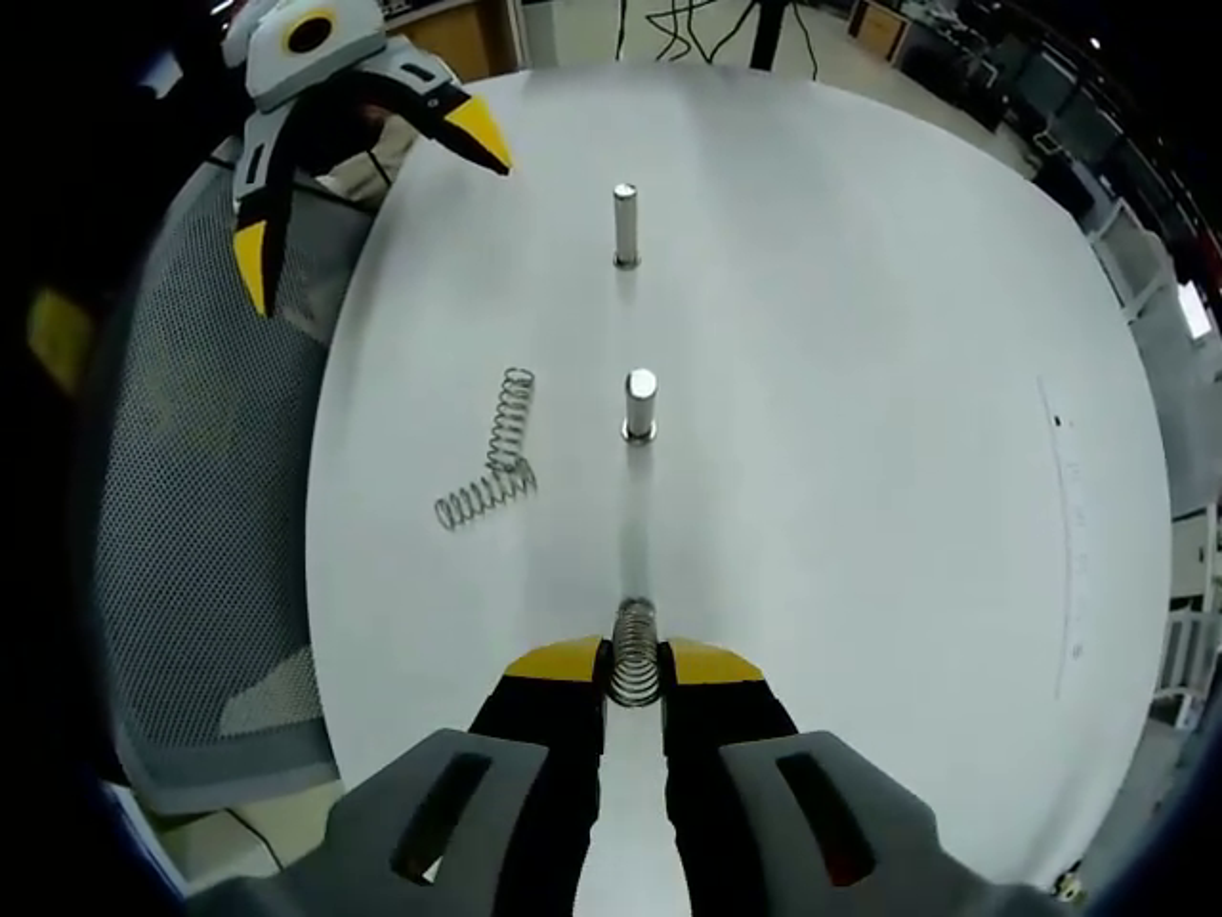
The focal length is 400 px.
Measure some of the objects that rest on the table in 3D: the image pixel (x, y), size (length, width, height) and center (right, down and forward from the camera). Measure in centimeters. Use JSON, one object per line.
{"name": "silver metal peg", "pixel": [625, 195], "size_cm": [1.3, 1.0, 5.9], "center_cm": [0.7, -12.5, 19.8]}
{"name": "silver metal peg", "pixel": [640, 423], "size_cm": [1.3, 1.3, 5.9], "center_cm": [1.3, -1.8, 17.2]}

